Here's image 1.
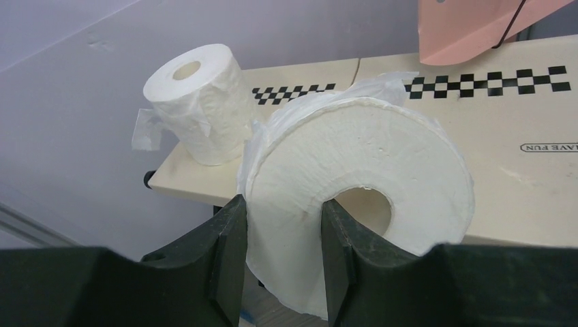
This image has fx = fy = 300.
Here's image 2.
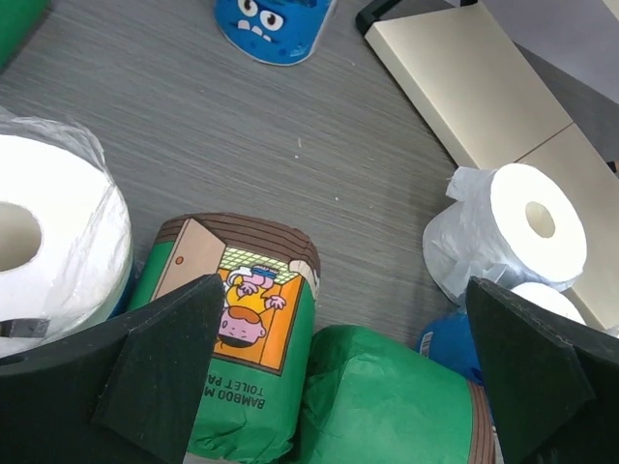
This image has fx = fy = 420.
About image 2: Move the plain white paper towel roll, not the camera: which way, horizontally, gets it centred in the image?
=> left
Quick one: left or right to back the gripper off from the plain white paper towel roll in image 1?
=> right
